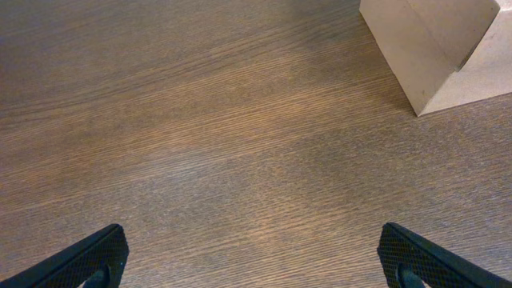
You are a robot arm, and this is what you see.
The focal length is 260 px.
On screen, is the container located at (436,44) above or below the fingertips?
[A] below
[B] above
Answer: B
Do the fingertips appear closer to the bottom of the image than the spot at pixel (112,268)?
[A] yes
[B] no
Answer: B
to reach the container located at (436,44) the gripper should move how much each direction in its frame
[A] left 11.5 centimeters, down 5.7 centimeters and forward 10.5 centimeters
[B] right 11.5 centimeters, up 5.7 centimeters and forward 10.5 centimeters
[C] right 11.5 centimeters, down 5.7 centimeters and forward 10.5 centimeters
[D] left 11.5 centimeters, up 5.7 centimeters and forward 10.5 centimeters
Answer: B
